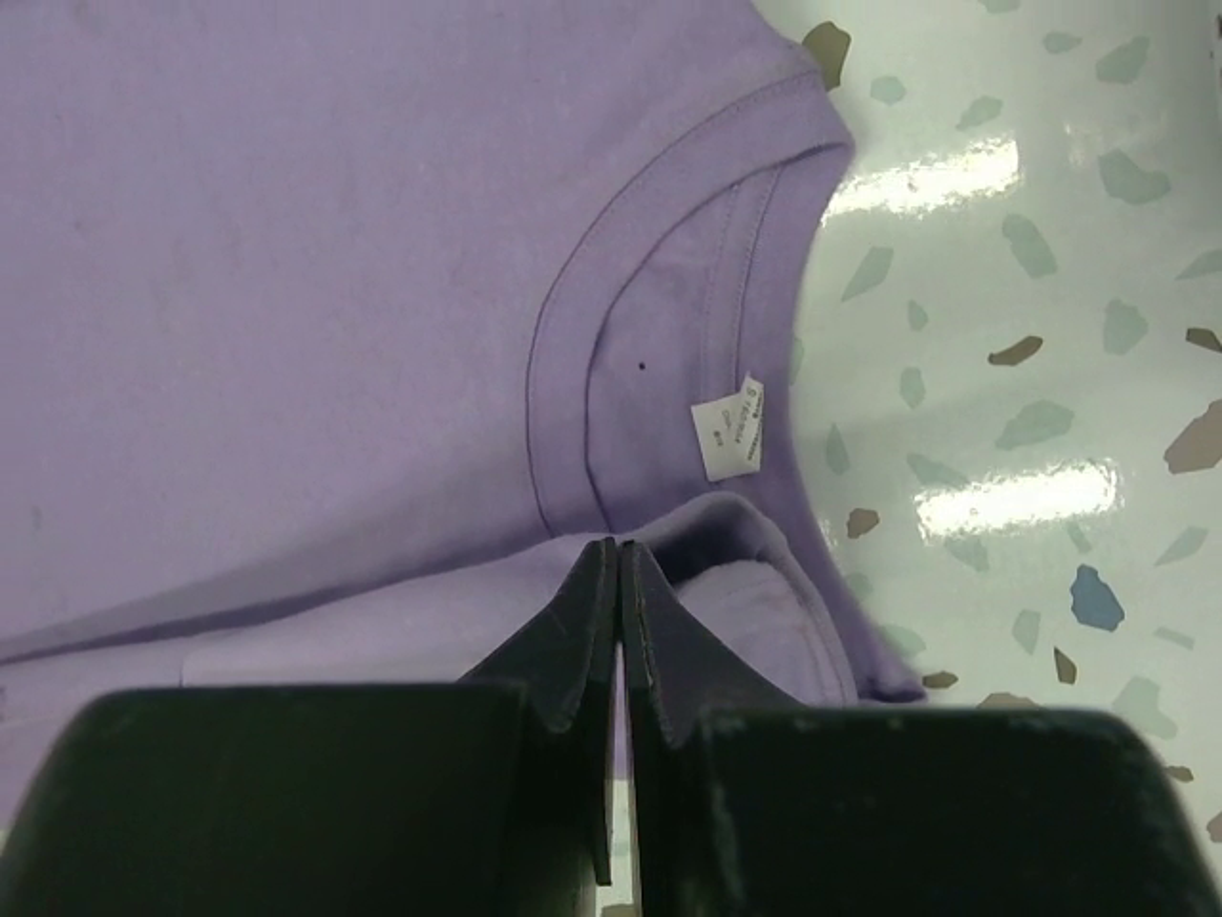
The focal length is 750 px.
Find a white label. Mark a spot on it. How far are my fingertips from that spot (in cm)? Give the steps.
Where the fingertips would meet: pixel (619, 561), depth ≈ 14.9 cm
White label: pixel (728, 421), depth ≈ 23.3 cm
Ahead = object depth - fingertip depth = 23.3 - 14.9 = 8.4 cm
Right of the fingertips ≈ 3.3 cm
Down from the fingertips ≈ -3.3 cm
Distance = sqrt(ahead^2 + right^2 + down^2) = sqrt(8.4^2 + 3.3^2 + (-3.3)^2) = 9.6 cm
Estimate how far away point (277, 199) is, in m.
0.254
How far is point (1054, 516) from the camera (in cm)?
21.6
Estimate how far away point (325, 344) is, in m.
0.264
